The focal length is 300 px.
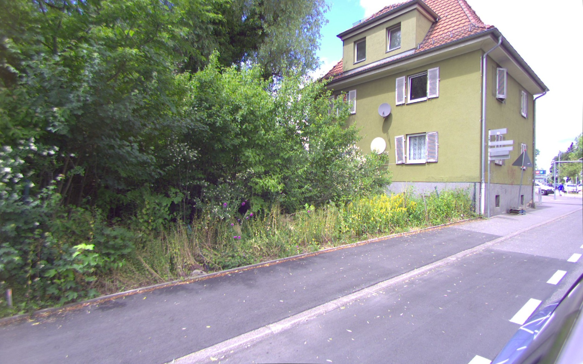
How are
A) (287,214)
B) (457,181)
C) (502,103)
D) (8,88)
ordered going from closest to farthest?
1. (8,88)
2. (287,214)
3. (457,181)
4. (502,103)

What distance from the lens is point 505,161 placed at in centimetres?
1364

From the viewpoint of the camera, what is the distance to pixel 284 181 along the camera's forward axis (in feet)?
24.2

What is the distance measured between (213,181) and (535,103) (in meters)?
19.5

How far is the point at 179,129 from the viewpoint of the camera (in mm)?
5460

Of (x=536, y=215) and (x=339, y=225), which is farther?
(x=536, y=215)

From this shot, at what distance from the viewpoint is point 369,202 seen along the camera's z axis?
313 inches

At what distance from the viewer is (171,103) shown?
6189 millimetres

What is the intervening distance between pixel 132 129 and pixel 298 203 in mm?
4010

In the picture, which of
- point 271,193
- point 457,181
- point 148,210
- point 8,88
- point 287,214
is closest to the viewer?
point 8,88

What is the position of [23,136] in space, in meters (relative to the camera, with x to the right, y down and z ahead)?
(-2.99, -0.46, 3.42)

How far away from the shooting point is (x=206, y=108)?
19.8ft

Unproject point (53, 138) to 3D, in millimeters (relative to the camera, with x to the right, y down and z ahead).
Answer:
(-2902, -478, 3740)

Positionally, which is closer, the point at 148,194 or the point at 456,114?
the point at 148,194

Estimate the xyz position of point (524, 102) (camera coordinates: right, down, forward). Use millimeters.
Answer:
(12500, -3888, 15883)

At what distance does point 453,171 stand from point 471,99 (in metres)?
2.86

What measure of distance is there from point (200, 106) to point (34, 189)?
3.30 metres

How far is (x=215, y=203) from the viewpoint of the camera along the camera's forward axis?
6.01 metres

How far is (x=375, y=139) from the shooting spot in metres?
15.0

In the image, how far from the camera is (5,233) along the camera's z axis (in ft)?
10.4

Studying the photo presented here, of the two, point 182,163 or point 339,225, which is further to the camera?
point 339,225

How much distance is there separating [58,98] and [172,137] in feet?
7.36

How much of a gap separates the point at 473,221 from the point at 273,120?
8064 millimetres
